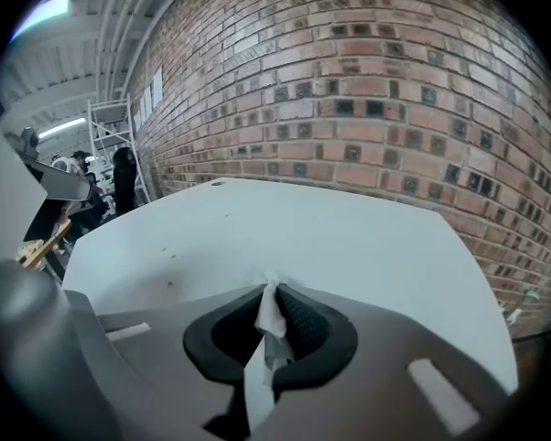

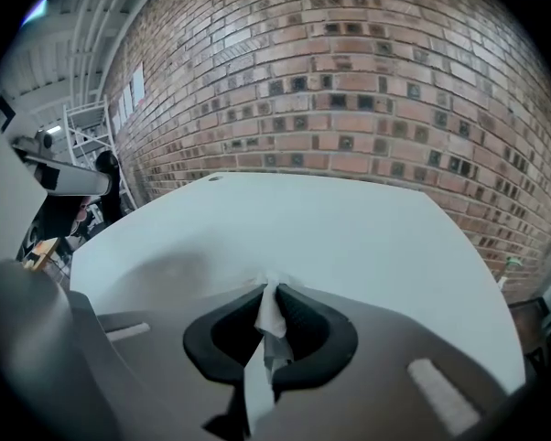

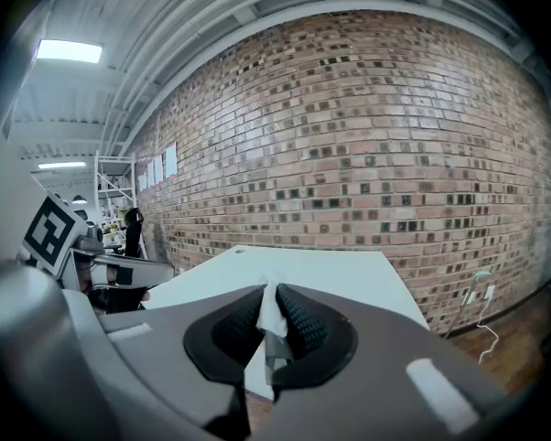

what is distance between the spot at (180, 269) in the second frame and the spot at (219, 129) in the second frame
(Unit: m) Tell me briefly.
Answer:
That's roughly 0.564 m.
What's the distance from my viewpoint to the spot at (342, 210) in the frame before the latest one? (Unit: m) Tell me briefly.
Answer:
0.238 m or so.
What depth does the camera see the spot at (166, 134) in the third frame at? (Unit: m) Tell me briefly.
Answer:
It's roughly 1.058 m from the lens.
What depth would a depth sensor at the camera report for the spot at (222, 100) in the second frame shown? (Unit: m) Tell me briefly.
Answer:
Depth: 0.409 m.
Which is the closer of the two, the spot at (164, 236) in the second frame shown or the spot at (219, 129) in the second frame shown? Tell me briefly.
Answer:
The spot at (164, 236) in the second frame shown is closest.
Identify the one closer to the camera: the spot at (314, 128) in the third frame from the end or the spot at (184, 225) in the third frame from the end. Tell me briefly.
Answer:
The spot at (184, 225) in the third frame from the end, I think.
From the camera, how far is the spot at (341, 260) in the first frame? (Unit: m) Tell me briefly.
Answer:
Its depth is about 0.152 m.
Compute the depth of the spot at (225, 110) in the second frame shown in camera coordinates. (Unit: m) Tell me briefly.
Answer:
The camera is 0.427 m from the spot at (225, 110) in the second frame shown.
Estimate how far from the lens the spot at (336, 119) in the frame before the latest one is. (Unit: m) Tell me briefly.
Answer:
Roughly 0.326 m.
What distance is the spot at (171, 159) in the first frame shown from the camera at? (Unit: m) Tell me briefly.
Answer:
About 0.841 m from the camera.
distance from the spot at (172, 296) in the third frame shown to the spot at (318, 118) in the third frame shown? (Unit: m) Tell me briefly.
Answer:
Just about 0.942 m.
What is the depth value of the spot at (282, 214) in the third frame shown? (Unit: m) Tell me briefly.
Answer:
That's 0.719 m.
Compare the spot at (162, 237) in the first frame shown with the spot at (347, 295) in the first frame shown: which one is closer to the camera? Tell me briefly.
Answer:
The spot at (347, 295) in the first frame shown, I think.
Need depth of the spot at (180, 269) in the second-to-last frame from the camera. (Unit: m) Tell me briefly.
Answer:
0.143 m.
